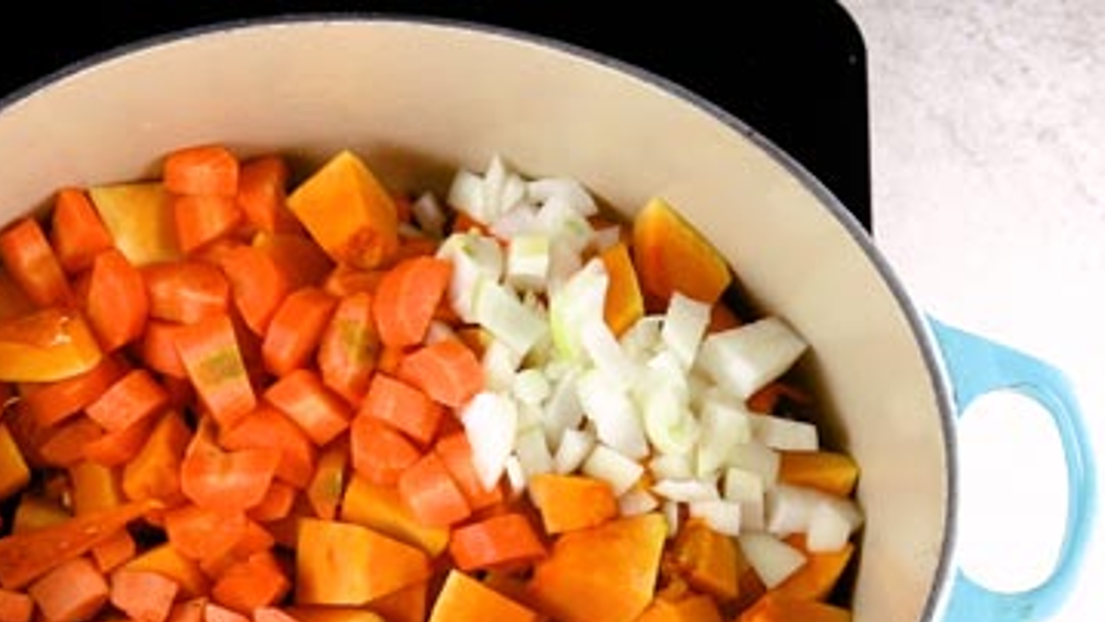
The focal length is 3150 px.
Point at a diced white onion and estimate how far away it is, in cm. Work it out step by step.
Pixel: (749, 355)
Opposite edges: (700, 367), (801, 340)
Apparent span = √((801 - 700)² + (367 - 340)²) = 105 px
Physical span ≈ 2.9 cm
Distance from the camera = focal length × physical span / apparent span = 3150 × 2.9 / 105 = 87.0 cm
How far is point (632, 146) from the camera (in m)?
0.85
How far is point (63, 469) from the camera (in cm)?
86.4
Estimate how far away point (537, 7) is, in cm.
92.0
